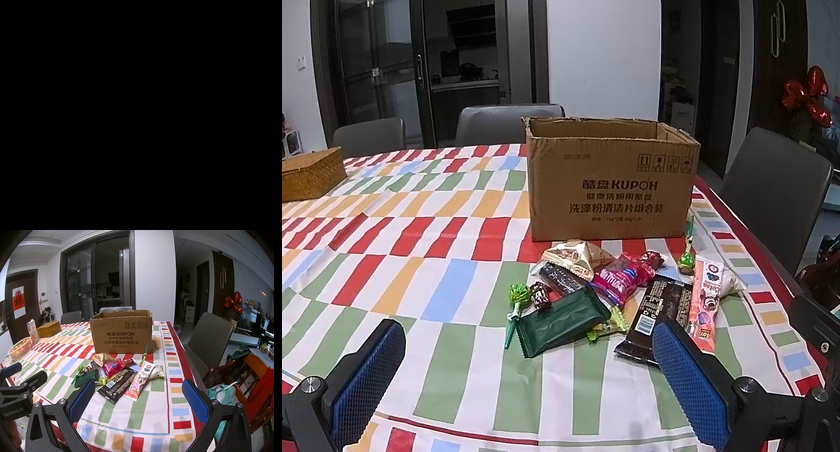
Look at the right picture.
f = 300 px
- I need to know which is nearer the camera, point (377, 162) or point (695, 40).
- Point (377, 162).
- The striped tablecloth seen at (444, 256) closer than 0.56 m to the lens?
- Yep.
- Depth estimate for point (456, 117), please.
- 3.42 m.
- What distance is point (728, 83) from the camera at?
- 2.53 m.
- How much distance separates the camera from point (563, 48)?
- 1.35 m.
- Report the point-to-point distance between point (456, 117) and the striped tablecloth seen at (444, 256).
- 3.52 m.
